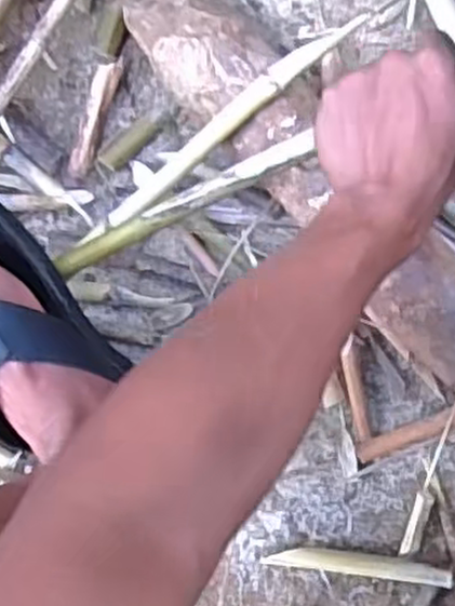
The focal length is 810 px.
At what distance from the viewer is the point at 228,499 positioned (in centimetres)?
32.1

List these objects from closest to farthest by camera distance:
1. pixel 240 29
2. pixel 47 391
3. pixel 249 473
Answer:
1. pixel 249 473
2. pixel 47 391
3. pixel 240 29

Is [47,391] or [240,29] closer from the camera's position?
[47,391]

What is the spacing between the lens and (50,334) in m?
0.51

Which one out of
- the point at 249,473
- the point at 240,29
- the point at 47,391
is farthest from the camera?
the point at 240,29

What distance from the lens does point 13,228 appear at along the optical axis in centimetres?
50.8

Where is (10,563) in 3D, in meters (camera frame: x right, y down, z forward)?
(-0.069, 0.084, 0.259)

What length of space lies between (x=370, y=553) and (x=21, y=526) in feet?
1.23

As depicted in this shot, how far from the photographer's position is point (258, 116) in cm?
52.9

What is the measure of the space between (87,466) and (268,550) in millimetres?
343

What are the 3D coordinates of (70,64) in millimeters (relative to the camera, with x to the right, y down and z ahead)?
(-106, -163, 603)

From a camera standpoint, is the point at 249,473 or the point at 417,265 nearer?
the point at 249,473

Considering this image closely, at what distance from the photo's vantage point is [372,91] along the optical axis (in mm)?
457

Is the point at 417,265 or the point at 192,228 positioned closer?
the point at 417,265

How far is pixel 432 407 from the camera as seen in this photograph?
0.57 m

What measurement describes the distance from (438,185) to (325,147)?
0.226 feet

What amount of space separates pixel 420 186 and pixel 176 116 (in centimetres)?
21.4

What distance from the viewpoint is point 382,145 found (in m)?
0.45

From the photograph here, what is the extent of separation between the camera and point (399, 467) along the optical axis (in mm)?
580

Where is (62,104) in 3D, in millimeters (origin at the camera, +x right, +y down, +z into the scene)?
(-113, -136, 605)

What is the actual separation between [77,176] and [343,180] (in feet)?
0.70

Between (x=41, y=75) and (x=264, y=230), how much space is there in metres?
0.19

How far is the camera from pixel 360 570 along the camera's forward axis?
22.95 inches
